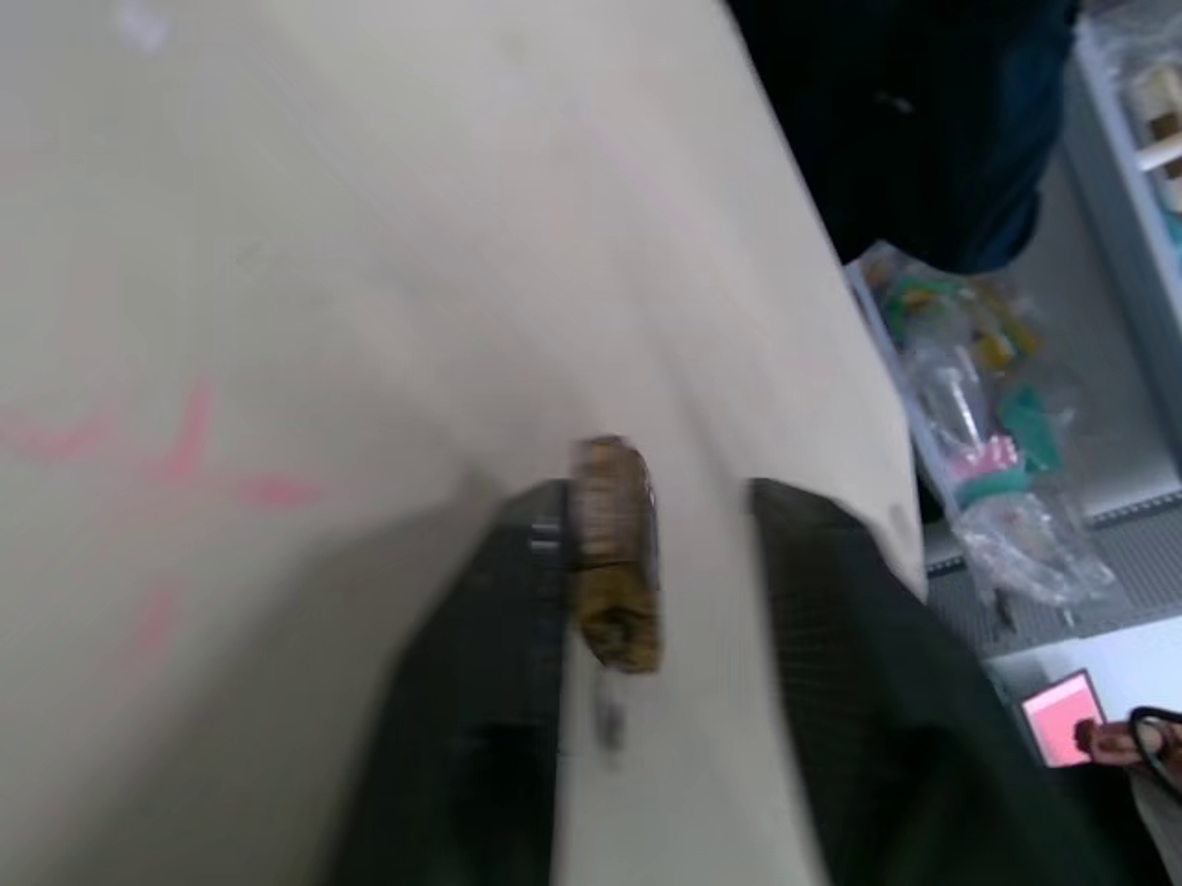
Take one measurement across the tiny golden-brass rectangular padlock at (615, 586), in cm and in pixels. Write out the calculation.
Physical size ≈ 3.4 cm
Endpoints: (611, 436), (618, 668)
Apparent size = √((618 − 611)² + (668 − 436)²) = 232 px
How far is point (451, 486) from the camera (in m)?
0.09
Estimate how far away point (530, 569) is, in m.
0.08
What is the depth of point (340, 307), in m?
0.09
